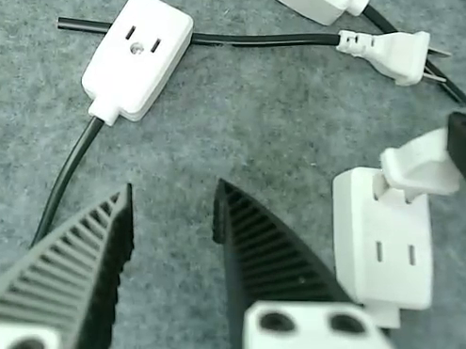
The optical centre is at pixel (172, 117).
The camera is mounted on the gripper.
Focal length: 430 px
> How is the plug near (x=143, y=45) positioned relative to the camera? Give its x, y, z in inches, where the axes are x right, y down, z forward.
(-0.4, -1.1, 6.1)
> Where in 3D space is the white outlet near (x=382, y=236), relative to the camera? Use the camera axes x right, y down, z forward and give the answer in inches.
(2.8, 1.5, 5.7)
